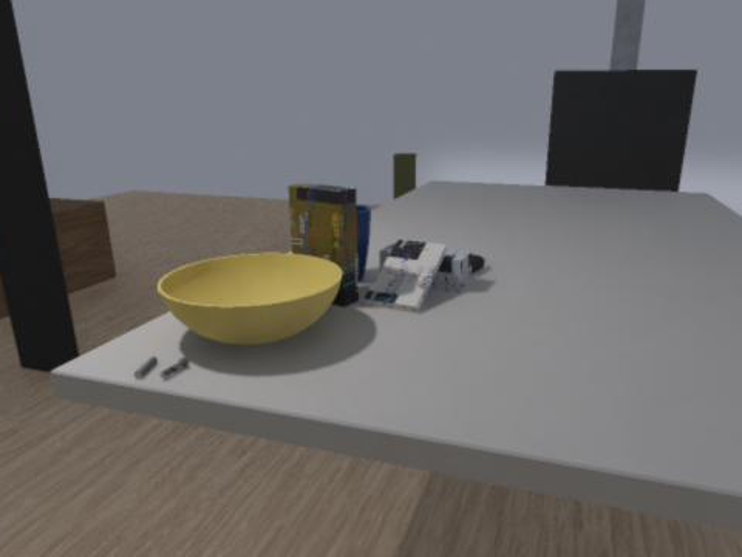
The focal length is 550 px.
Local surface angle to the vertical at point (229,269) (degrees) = 21
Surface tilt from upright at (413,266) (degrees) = 63
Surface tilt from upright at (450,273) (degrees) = 0
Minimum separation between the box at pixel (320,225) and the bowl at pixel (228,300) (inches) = 0.4
